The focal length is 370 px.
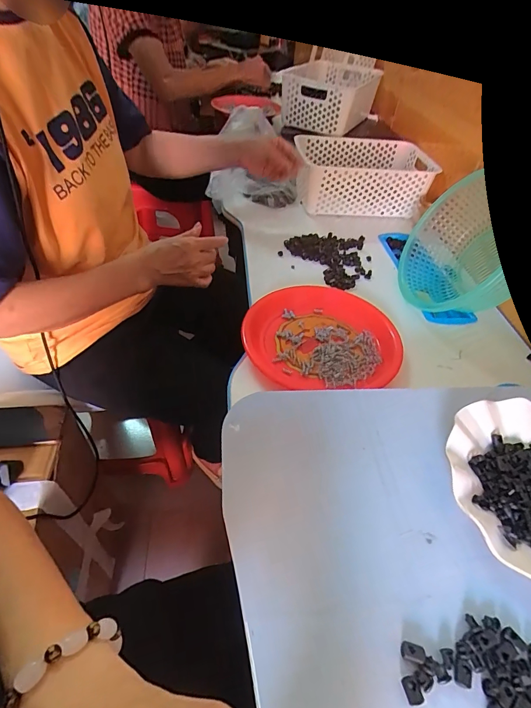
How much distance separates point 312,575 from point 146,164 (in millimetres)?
747

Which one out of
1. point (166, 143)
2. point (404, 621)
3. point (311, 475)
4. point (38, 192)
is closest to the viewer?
point (404, 621)

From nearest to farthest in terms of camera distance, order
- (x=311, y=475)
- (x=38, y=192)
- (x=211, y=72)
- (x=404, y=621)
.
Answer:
(x=404, y=621), (x=311, y=475), (x=38, y=192), (x=211, y=72)

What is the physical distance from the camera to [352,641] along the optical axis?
267 mm

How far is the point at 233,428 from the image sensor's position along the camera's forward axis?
0.37 meters

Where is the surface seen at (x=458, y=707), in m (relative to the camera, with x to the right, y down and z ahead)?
(0.129, 0.236, 0.249)

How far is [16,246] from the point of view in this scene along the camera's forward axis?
0.50 meters

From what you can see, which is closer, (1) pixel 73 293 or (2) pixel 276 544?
(2) pixel 276 544

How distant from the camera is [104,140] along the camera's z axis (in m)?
0.58

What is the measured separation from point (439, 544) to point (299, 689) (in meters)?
0.16

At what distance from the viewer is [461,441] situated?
36.1 centimetres

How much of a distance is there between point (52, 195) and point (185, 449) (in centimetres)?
68.3

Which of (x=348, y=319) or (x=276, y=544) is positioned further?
(x=348, y=319)

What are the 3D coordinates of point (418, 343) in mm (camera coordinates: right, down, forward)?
(237, -17, 579)

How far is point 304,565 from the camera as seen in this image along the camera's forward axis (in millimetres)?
301

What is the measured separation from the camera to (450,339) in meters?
0.59

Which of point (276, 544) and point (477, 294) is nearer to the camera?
point (276, 544)

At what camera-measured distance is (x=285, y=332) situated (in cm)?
56.2

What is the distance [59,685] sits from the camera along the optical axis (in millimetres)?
184

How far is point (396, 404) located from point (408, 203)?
587 millimetres

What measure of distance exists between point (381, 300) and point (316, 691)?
529 millimetres

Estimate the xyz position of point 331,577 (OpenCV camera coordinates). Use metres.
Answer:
(0.053, 0.178, 0.297)

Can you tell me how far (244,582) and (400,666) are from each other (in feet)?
0.40
